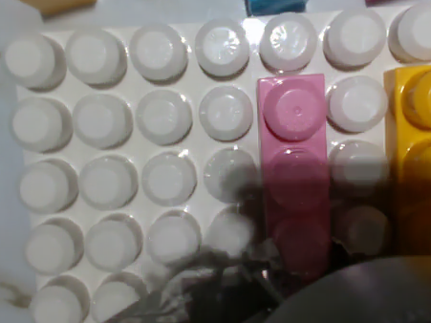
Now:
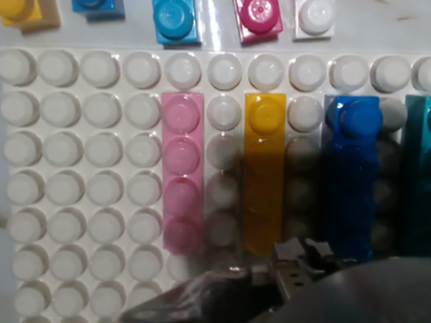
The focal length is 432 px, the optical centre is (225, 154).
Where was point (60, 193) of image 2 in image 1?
[108, 251]
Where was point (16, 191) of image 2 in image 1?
[42, 253]
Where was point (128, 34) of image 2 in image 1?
[194, 4]
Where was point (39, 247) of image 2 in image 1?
out of view
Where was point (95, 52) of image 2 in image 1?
[151, 26]
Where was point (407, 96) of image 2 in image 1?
out of view
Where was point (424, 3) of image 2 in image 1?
out of view
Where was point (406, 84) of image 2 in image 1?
out of view
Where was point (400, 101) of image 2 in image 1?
out of view
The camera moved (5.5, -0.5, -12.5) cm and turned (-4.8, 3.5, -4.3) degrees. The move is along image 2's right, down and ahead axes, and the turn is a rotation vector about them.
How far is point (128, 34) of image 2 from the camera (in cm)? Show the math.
Same point in image 1: (194, 4)
Lens distortion: small
Without the rotation = (194, 4) rotated by (4.8, -3.5, 4.3) degrees = (179, -42)
Shift in y = -42 - 34 = -76 px
Pixels from centre = -42 - 154 = -196 px
Depth = (focal length · move down - pixels from centre · move ahead) / shift = (432 · (-0.5) - (-196) · (-12.5)) / (-76) = (-216 - 2450) / (-76) = -2666 / (-76) = 35.1 cm
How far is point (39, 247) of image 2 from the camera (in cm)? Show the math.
Same point in image 1: out of view, so can't triangulate
Estimated depth ≈ 36.6 cm
